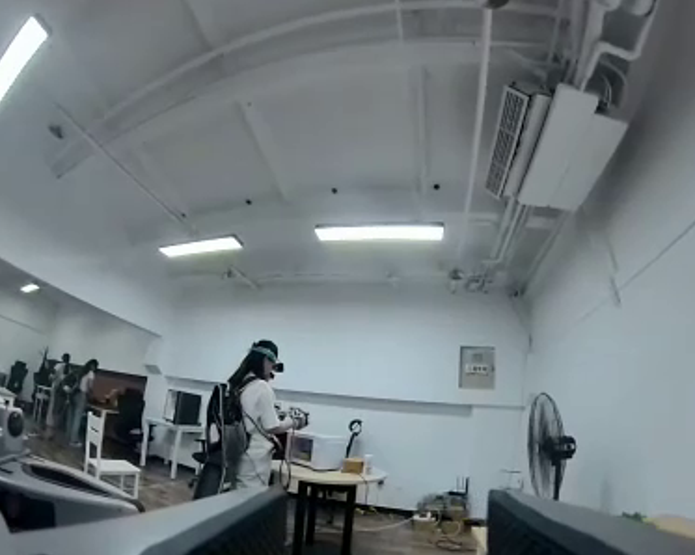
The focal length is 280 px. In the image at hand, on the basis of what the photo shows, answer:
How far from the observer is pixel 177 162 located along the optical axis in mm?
2854

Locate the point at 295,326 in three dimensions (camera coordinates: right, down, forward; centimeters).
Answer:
(-73.9, 67.1, 389.7)

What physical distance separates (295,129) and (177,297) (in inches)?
142.72

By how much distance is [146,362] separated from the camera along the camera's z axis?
4.071m

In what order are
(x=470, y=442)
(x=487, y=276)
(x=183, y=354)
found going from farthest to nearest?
(x=183, y=354) → (x=487, y=276) → (x=470, y=442)

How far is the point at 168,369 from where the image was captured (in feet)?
13.339

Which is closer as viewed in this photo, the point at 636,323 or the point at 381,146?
the point at 636,323

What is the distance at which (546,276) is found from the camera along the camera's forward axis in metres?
2.728

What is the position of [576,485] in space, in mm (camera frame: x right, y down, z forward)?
(1832, 1530, 1377)

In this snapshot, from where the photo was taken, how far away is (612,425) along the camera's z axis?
122.1cm

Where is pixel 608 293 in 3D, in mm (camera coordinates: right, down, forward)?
(1880, -7, 1588)

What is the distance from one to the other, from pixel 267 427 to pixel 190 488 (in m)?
2.444

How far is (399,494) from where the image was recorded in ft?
8.429

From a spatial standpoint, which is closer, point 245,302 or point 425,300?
point 425,300

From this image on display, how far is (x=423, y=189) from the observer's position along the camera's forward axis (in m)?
2.677

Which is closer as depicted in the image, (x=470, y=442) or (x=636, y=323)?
(x=636, y=323)

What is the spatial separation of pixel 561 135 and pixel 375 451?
11.456 ft

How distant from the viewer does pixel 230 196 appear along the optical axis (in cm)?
323.6

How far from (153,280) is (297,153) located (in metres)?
3.196

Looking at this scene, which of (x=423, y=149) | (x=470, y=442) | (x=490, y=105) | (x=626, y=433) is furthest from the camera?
(x=470, y=442)

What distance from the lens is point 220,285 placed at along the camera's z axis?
4591 millimetres

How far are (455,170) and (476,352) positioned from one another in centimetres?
209.7

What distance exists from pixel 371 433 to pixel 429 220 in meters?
2.545
